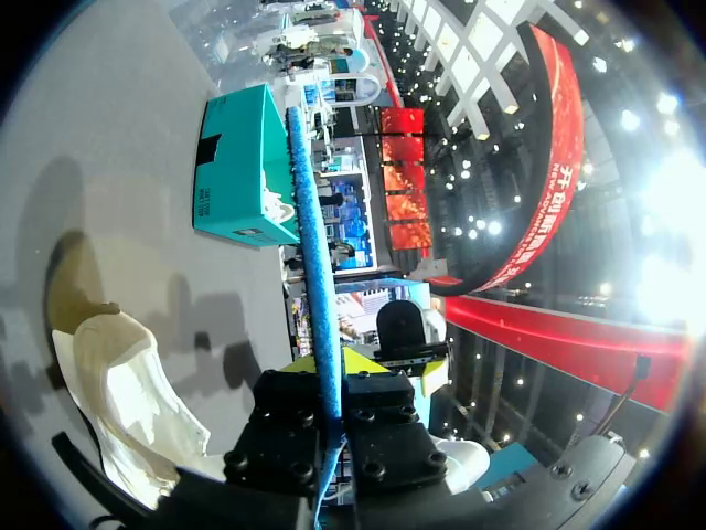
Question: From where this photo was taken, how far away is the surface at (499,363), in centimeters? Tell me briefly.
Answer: The surface at (499,363) is at a depth of 446.2 centimeters.

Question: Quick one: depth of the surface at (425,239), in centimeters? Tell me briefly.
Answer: The camera is separated from the surface at (425,239) by 685.5 centimeters.

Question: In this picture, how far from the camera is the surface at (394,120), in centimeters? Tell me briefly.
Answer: Seen from the camera, the surface at (394,120) lies at a depth of 634.2 centimeters.

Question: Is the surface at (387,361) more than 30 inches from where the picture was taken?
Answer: No

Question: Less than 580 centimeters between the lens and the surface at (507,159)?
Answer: Yes

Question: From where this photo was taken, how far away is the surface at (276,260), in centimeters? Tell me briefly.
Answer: The z-distance from the camera to the surface at (276,260) is 91.6 centimeters.

